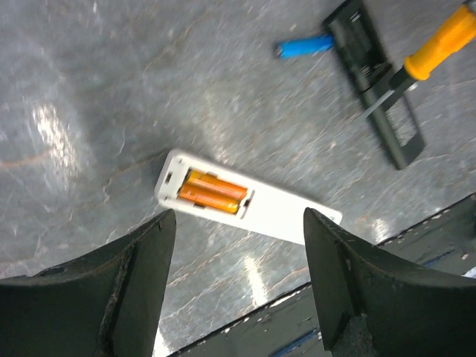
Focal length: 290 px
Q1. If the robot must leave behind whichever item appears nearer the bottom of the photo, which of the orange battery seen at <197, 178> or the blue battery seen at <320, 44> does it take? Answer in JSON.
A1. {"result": "the blue battery"}

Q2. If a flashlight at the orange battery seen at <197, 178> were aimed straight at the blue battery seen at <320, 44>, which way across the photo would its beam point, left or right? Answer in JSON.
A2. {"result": "right"}

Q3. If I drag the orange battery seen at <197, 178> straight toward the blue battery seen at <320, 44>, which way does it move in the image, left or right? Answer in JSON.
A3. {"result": "right"}

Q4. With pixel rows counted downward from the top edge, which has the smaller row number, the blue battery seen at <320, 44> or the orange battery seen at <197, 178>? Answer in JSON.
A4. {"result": "the blue battery"}

